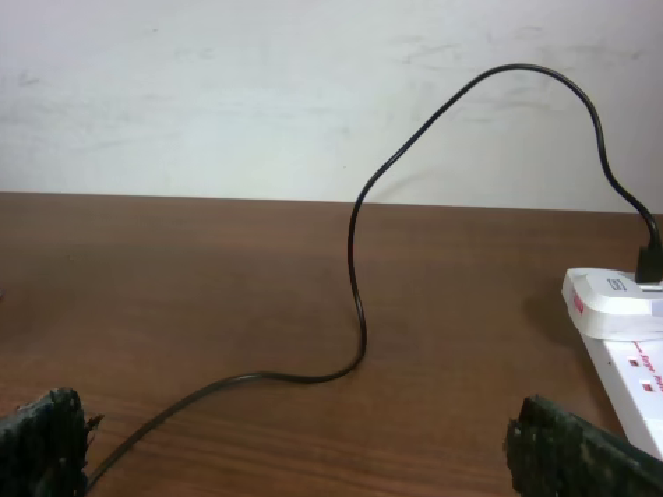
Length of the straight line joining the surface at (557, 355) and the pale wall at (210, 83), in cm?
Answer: 50.0 centimeters
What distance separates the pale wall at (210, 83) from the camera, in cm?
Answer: 58.2 centimeters
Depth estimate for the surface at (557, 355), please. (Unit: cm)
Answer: 35.9 centimeters
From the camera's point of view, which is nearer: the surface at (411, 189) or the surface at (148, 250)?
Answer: the surface at (148, 250)
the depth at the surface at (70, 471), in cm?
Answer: 8.7 centimeters
